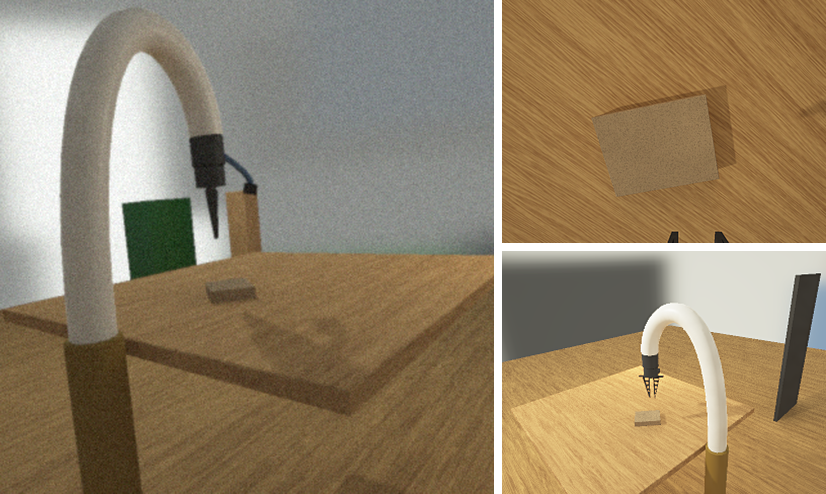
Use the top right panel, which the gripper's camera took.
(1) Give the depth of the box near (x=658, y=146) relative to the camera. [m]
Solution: I'd say 0.203 meters.
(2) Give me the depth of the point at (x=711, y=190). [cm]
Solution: Roughly 23.3 centimeters from the viewpoint.
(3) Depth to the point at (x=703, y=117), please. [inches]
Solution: It's about 7.6 inches away.
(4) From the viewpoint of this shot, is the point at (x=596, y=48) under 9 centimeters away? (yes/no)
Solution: No
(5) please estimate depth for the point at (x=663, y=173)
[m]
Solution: About 0.207 meters.
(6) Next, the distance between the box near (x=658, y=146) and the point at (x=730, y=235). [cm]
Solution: About 17.0 centimeters.
